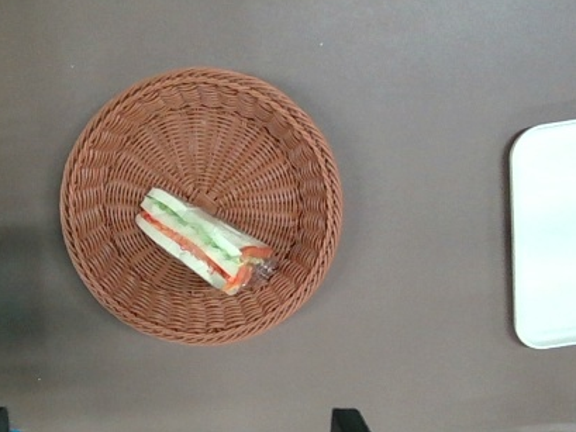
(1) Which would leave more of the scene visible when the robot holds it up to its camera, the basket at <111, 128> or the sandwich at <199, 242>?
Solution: the sandwich
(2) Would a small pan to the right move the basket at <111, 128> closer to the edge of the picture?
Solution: yes
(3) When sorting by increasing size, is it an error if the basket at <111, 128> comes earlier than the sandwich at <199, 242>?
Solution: yes
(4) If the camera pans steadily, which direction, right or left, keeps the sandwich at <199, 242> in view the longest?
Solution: left
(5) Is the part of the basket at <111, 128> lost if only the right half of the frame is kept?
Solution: yes
